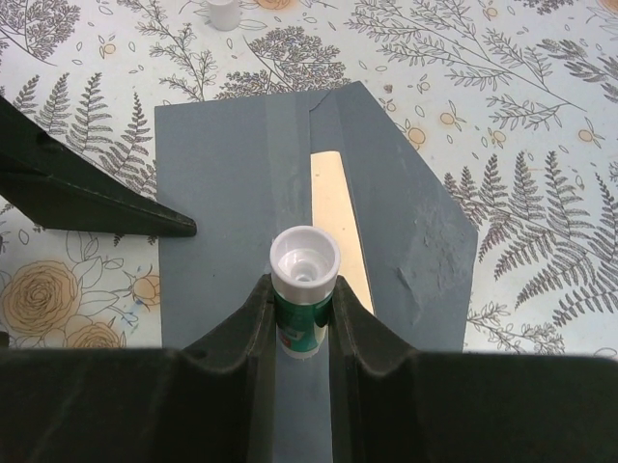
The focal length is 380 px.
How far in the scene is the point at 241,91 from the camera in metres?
0.236

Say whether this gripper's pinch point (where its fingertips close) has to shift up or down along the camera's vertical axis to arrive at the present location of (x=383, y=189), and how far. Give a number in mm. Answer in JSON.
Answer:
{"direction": "up", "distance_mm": 45}

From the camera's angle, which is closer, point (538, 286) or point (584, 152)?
point (538, 286)

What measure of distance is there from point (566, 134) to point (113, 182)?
26.0 cm

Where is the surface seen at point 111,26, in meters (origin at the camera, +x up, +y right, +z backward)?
(0.138, -0.130, -0.247)

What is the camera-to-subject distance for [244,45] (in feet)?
0.807

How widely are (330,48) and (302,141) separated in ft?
0.238

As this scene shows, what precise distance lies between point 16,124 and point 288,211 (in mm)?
124

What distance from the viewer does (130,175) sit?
8.54 inches

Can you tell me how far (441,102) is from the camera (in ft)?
0.784

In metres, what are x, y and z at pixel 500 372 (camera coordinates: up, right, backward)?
(-0.012, 0.017, -0.033)

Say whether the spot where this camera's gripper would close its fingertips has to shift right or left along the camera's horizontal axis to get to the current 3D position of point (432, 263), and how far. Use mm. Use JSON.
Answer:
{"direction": "right", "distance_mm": 63}

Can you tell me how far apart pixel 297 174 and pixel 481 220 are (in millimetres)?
109

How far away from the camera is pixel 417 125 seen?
0.233 meters

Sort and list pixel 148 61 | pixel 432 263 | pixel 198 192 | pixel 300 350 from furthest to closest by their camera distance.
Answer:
pixel 148 61 → pixel 198 192 → pixel 432 263 → pixel 300 350

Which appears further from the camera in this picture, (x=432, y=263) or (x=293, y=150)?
(x=293, y=150)

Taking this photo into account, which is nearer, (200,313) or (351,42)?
(200,313)

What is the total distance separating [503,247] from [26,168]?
0.744 ft

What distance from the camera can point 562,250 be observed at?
0.213 metres

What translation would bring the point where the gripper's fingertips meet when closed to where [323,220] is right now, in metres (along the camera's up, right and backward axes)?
(0.028, 0.009, -0.062)

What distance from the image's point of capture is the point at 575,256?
21.3cm

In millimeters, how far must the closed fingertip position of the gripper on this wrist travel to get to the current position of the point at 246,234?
70

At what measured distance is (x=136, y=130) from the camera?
0.739 ft

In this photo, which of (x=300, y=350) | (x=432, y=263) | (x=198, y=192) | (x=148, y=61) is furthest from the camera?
(x=148, y=61)

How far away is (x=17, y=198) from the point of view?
0.154m

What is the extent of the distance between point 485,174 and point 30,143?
0.737 ft

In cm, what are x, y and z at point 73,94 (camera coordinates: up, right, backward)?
(8.7, -14.5, -23.1)
